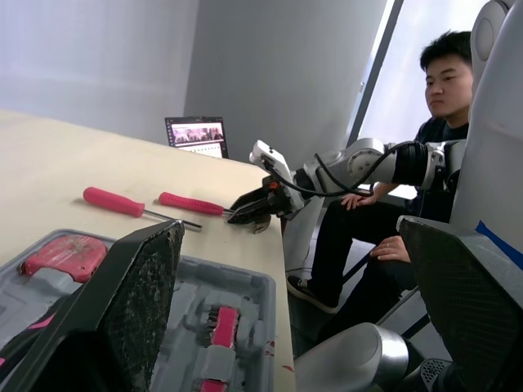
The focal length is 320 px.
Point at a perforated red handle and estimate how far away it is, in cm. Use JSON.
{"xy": [167, 199], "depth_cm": 50.4}
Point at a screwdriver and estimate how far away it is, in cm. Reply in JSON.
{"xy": [104, 199], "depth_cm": 44.0}
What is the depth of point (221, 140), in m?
1.190
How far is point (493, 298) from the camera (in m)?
0.062
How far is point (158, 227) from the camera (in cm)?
8.8
